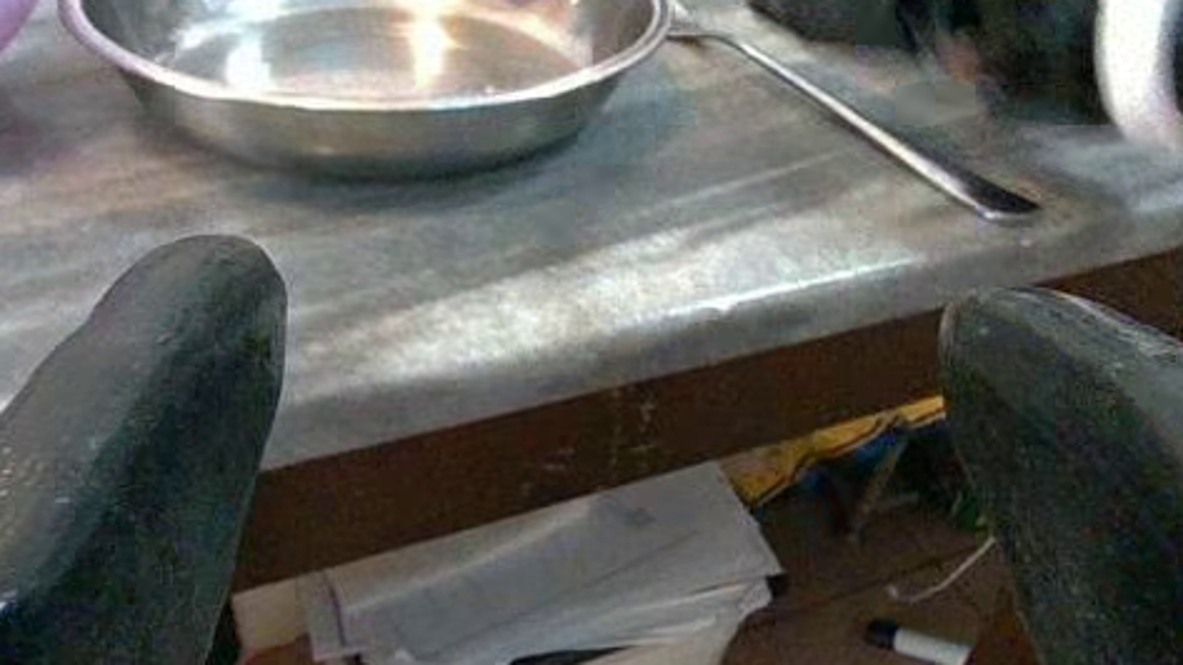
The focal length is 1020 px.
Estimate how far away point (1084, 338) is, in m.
0.081
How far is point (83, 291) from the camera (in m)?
0.200
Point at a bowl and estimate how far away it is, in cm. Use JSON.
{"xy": [358, 21], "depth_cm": 30.4}
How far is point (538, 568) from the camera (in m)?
0.717
